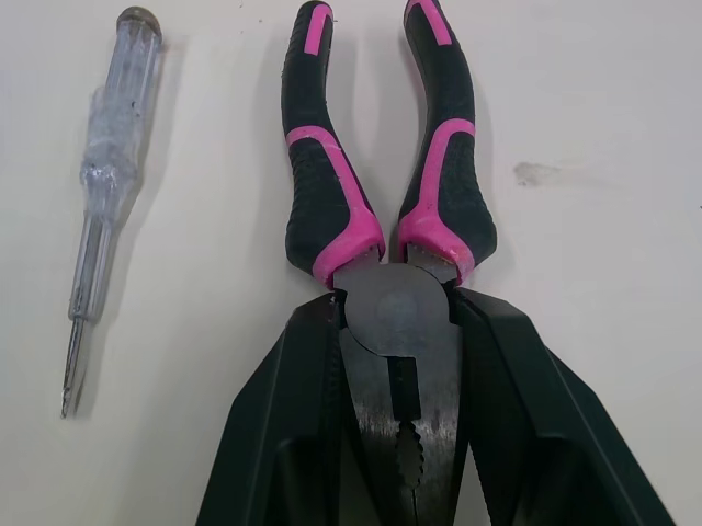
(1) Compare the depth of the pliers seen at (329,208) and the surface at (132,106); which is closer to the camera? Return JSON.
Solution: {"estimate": "pliers seen at (329,208)"}
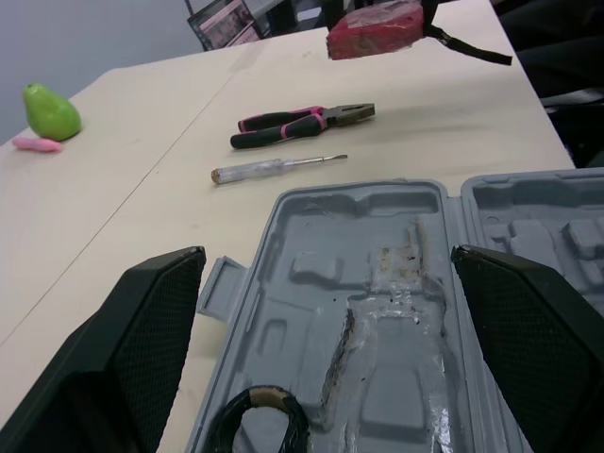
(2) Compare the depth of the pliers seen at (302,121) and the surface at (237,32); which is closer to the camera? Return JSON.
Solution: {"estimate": "pliers seen at (302,121)"}
